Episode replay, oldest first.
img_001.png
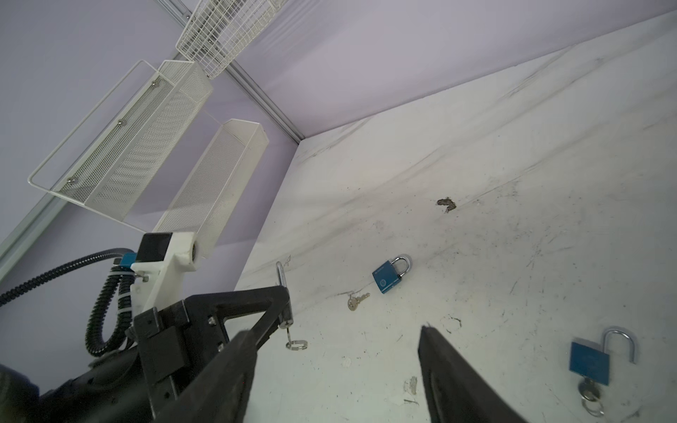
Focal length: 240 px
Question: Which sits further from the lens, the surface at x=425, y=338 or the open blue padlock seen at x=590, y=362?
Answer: open blue padlock seen at x=590, y=362

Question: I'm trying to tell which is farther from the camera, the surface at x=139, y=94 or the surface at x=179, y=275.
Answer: surface at x=139, y=94

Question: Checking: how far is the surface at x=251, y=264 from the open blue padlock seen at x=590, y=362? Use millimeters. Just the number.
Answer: 638

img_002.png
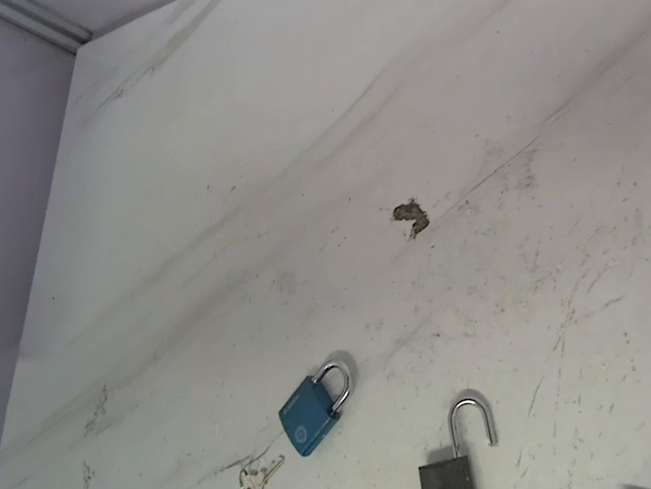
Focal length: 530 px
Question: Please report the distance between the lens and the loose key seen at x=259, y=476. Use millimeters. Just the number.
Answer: 415

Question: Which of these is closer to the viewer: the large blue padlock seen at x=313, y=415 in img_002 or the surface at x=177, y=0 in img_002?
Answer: large blue padlock seen at x=313, y=415 in img_002

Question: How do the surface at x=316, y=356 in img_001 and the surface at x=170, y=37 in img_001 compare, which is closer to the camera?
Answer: surface at x=316, y=356 in img_001

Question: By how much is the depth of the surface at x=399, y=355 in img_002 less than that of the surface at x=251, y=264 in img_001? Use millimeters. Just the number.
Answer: 303

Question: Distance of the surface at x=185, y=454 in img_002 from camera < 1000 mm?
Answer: yes

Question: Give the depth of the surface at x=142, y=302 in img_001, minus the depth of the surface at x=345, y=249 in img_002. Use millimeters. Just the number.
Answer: -208

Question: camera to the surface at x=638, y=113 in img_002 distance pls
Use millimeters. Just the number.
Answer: 271

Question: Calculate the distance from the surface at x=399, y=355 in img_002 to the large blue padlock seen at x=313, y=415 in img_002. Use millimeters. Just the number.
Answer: 72

